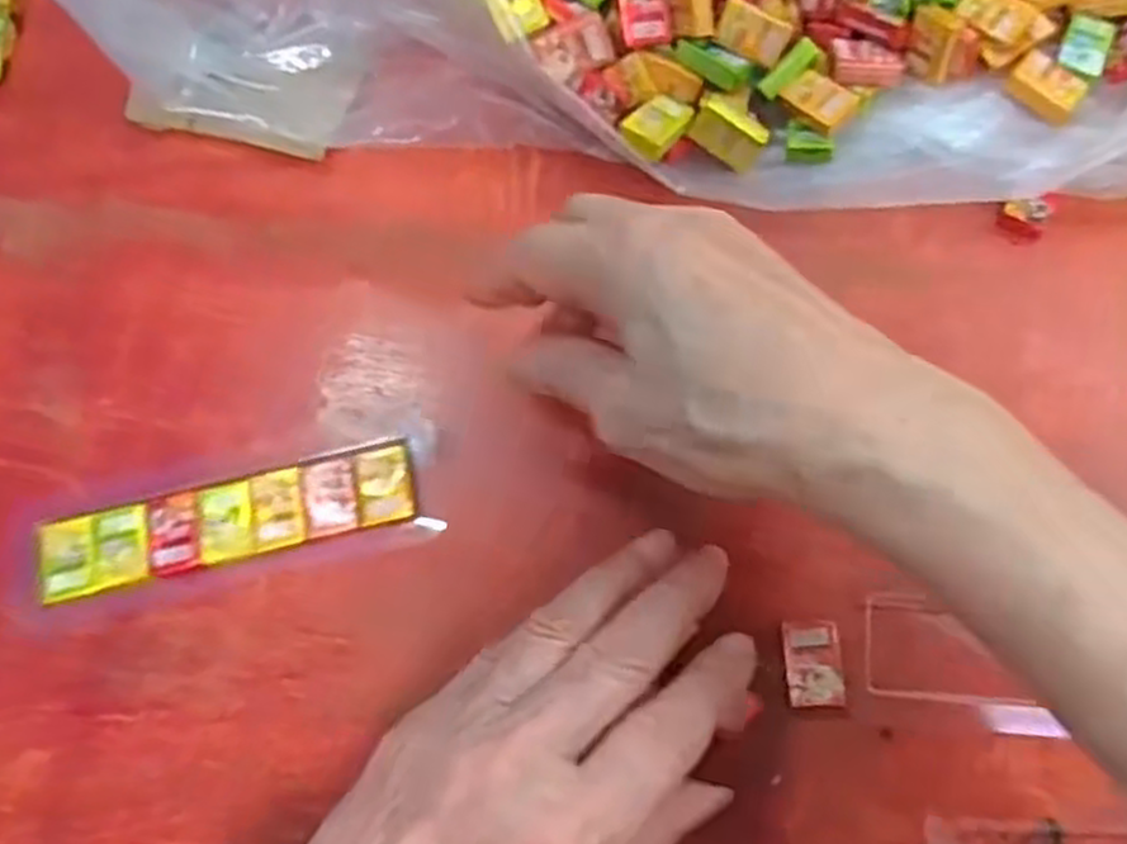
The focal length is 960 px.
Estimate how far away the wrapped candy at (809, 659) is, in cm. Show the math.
Edge pixels: (809, 621), (817, 708)
Real size ≈ 2.6 cm
Size in pixels = sqrt((817 - 809)^2 + (708 - 621)^2) = 87 px
Depth = focal length * real size / size in pixels = 960 * 2.6 / 87 = 28.7 cm
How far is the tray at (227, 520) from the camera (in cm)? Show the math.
Edge pixels: (36, 566), (414, 477)
Real size ≈ 12.7 cm
Size in pixels = sqrt((414 - 36)^2 + (566 - 477)^2) = 388 px
Depth = focal length * real size / size in pixels = 960 * 12.7 / 388 = 31.4 cm
